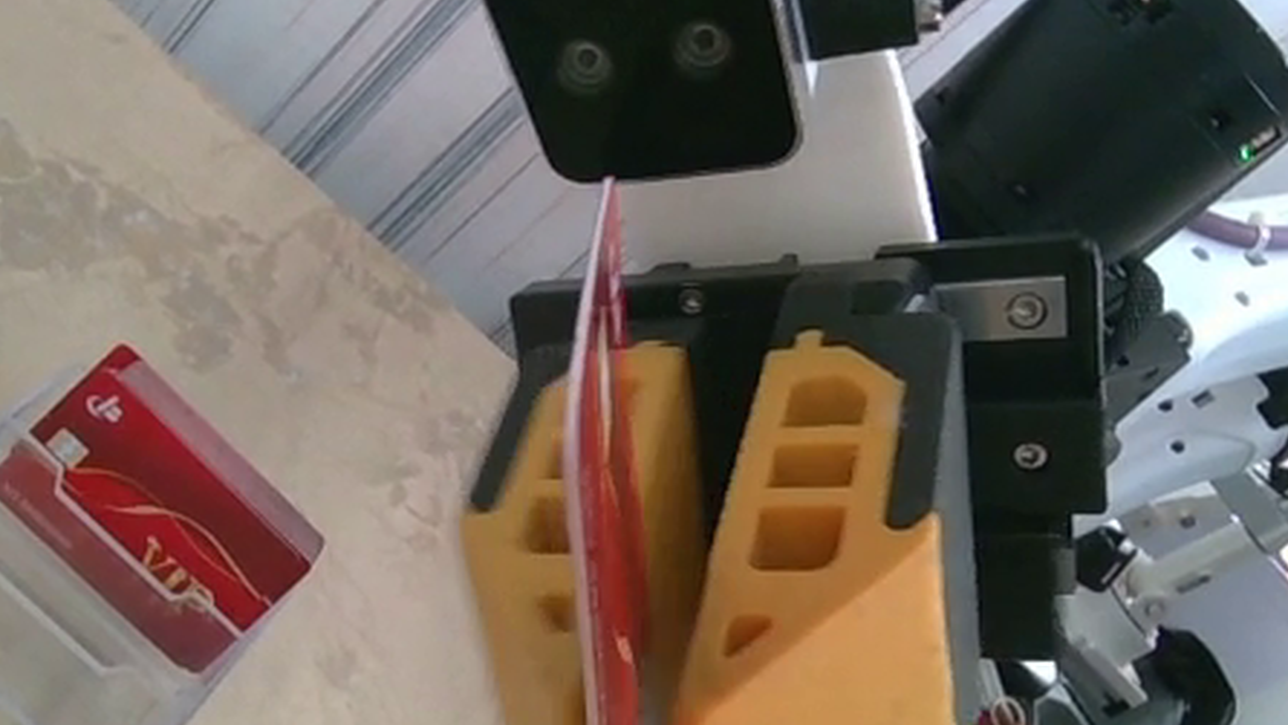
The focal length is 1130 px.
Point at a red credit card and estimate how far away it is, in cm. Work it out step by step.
Location: (131, 483)
Edge pixels: (52, 410), (258, 617)
Apparent size = sqrt((258 - 52)**2 + (617 - 410)**2) = 292 px
Real size ~ 9.1 cm
Distance = focal length * real size / apparent size = 1130 * 9.1 / 292 = 35.2 cm
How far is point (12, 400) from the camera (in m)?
0.416
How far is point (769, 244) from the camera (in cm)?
20.2
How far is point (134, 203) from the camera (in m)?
0.543
